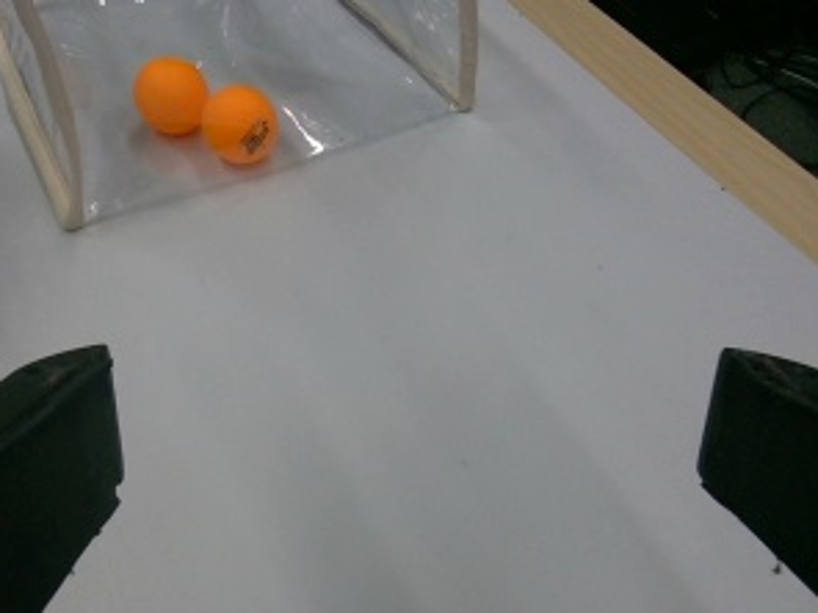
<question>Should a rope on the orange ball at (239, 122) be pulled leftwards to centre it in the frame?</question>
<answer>no</answer>
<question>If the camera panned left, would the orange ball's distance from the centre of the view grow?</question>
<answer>no</answer>
